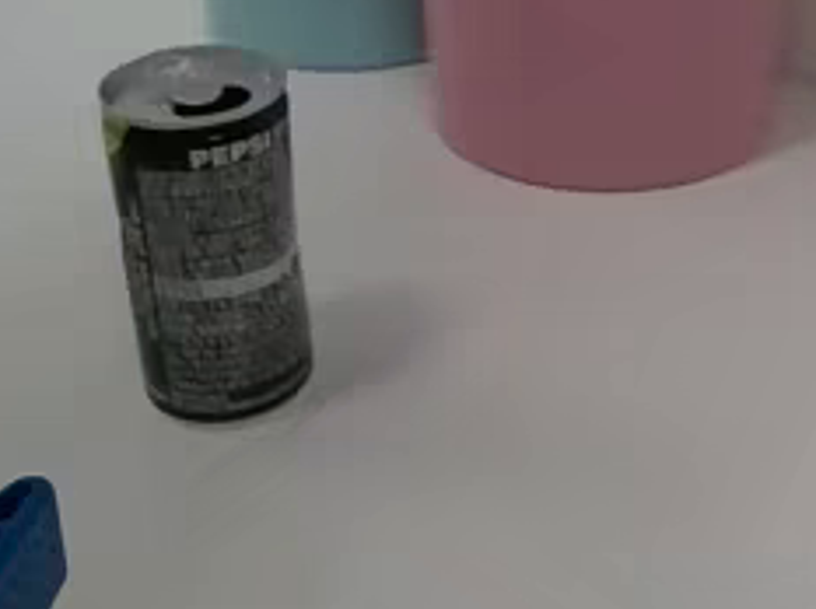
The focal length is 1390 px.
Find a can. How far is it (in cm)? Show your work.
Location: (208, 239)
Opposite edges: (188, 48), (225, 421)
Size in pixels = √((225 − 188)² + (421 − 48)²) = 375 px
Real size ≈ 11.1 cm
Distance = focal length × real size / size in pixels = 1390 × 11.1 / 375 = 41.1 cm
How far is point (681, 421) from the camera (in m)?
0.416
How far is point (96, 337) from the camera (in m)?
0.454
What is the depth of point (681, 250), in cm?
50.5
